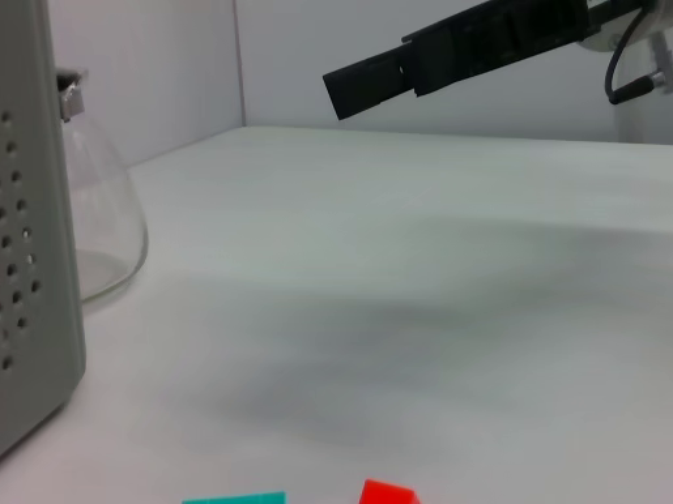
Check whether the distance from the camera to pixel (647, 453) is below 20 cm.
=> No.
How far is pixel (312, 364) from pixel (647, 453)? (in centimeters) Number only.
=> 14
Work out how much farther pixel (570, 129) lies from the camera than pixel (566, 366) does. (in centimeters) Number only.
=> 42
By how much does the camera's distance to pixel (312, 364) exceed its distance to pixel (55, 291)? (in centimeters) Number only.
=> 5
Please compare pixel (516, 107) and pixel (640, 256) and say which is nearer to the camera.
=> pixel (640, 256)
